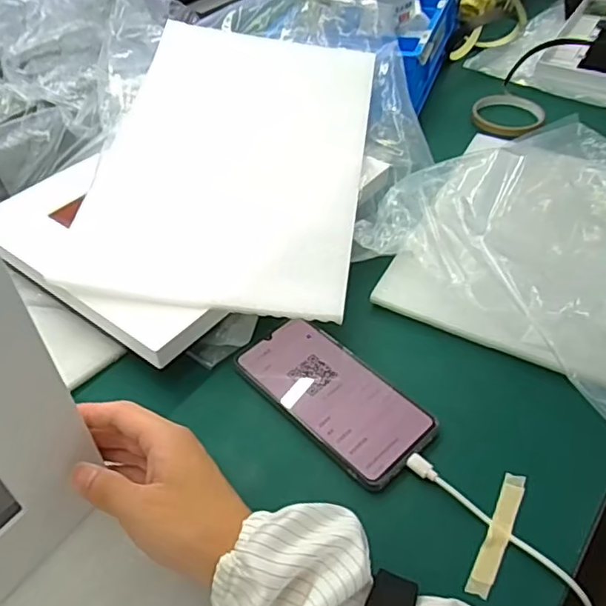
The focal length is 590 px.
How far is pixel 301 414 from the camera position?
0.424 metres

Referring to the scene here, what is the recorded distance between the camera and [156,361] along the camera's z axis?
425 millimetres

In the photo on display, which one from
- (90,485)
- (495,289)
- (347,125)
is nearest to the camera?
(90,485)

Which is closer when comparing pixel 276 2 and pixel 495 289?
pixel 495 289

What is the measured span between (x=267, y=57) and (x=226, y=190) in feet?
0.632

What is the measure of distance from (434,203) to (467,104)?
0.928 feet

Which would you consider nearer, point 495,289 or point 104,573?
point 104,573

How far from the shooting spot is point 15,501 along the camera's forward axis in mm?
314

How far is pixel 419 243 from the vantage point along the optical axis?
0.491m

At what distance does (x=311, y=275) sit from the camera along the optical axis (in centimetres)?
46.3

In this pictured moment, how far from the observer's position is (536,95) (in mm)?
740

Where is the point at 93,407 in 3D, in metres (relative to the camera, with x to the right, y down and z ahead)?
(-0.123, 0.062, 0.349)

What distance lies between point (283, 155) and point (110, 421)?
1.005 ft

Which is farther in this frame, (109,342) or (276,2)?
(276,2)

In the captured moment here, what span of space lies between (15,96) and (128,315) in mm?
336

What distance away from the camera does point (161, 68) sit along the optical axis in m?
0.594

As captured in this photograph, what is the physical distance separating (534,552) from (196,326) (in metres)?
0.267

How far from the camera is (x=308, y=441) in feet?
1.342

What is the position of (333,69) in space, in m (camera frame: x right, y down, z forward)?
(0.031, -0.245, 0.621)

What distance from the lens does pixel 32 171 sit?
1.885 feet

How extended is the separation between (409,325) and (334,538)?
242 millimetres

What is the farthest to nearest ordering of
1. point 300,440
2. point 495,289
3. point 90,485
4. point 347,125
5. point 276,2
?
point 276,2, point 347,125, point 495,289, point 300,440, point 90,485

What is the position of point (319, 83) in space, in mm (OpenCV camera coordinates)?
(17, -226, 611)
